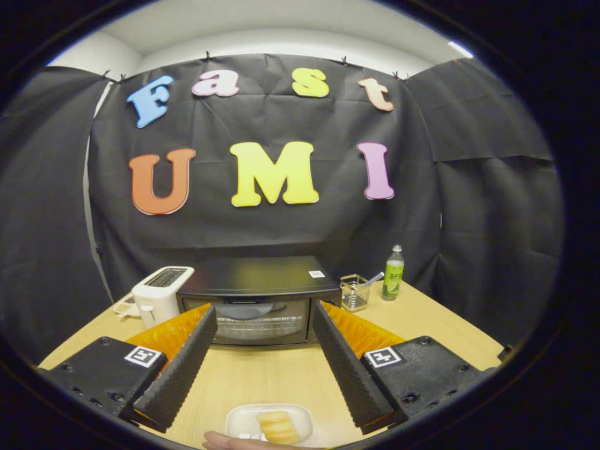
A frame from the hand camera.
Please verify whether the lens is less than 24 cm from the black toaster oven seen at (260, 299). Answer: No
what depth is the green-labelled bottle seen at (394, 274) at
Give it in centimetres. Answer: 58.6
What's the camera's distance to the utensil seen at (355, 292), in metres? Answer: 0.555
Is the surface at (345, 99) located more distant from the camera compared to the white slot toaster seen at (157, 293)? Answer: Yes
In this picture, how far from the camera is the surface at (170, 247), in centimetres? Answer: 69.6
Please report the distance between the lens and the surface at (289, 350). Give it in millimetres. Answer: 395
